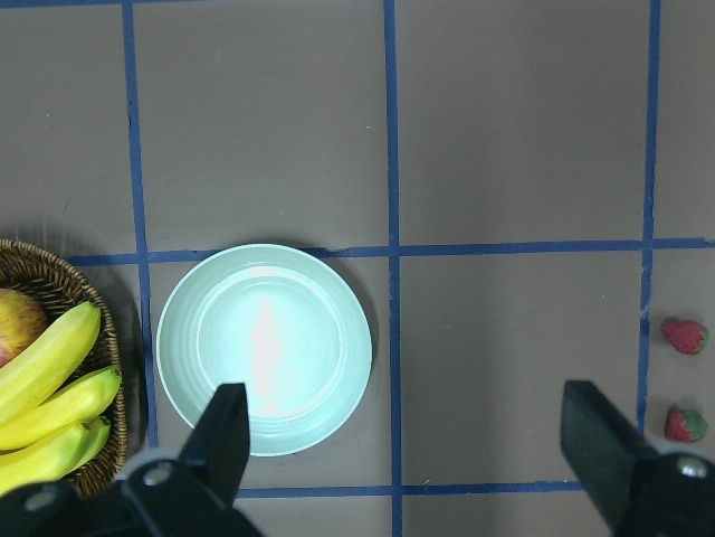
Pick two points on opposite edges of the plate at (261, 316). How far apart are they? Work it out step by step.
Real span ~ 19.9 cm
Opposite edges: (166, 302), (364, 392)
Apparent span = sqrt((364 - 166)**2 + (392 - 302)**2) = 217 px
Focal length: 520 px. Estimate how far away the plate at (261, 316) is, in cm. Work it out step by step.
Depth = focal length * real span / apparent span = 520 * 19.9 / 217 = 47.7 cm
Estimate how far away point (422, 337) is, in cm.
50.3
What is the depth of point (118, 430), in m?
0.475
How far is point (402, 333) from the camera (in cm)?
50.3
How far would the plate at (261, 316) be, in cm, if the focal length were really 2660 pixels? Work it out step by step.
Depth = focal length * real span / apparent span = 2660 * 19.9 / 217 = 243.9 cm
